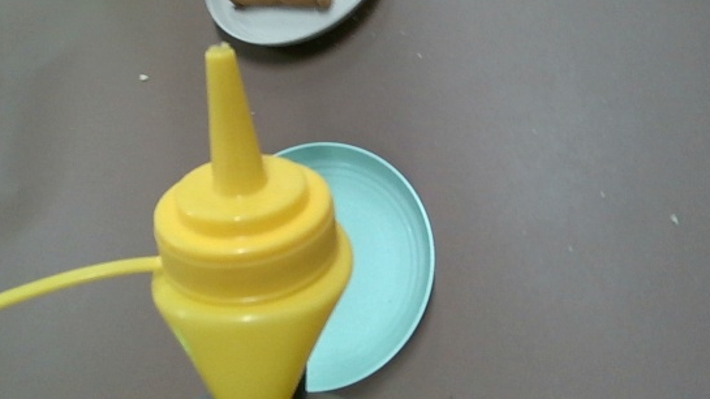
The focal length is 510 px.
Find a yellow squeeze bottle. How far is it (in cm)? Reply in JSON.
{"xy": [250, 280], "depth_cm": 9.1}
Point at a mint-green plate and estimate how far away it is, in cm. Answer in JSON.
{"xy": [381, 211], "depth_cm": 40.8}
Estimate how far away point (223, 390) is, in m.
0.102
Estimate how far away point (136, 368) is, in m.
0.456
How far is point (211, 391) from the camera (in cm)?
10.4
